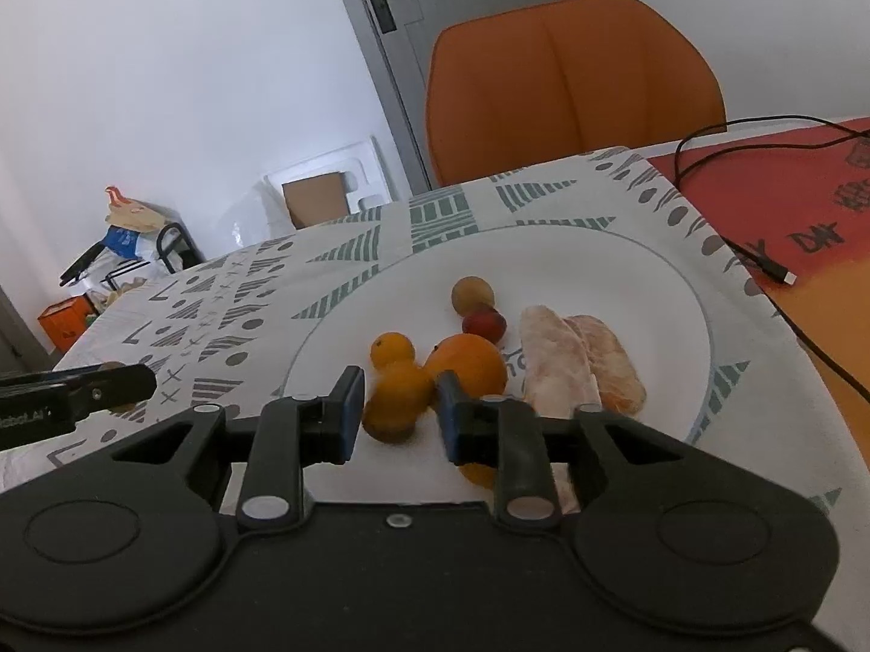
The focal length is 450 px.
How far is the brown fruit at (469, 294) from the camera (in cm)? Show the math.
Real size ≈ 2.5 cm
Edge pixels: (451, 301), (491, 288)
Size in pixels = √((491 − 451)² + (301 − 288)²) = 42 px
Depth = focal length × real size / size in pixels = 450 × 2.5 / 42 = 26.8 cm
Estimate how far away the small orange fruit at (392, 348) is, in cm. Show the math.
Real size ≈ 2.4 cm
Edge pixels: (370, 355), (412, 343)
Size in pixels = √((412 − 370)² + (355 − 343)²) = 44 px
Depth = focal length × real size / size in pixels = 450 × 2.4 / 44 = 24.5 cm
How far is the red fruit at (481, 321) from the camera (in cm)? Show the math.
Real size ≈ 2.2 cm
Edge pixels: (467, 316), (505, 330)
Size in pixels = √((505 − 467)² + (330 − 316)²) = 40 px
Depth = focal length × real size / size in pixels = 450 × 2.2 / 40 = 24.8 cm
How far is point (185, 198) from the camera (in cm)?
180.9
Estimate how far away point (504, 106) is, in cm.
63.3
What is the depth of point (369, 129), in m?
1.637
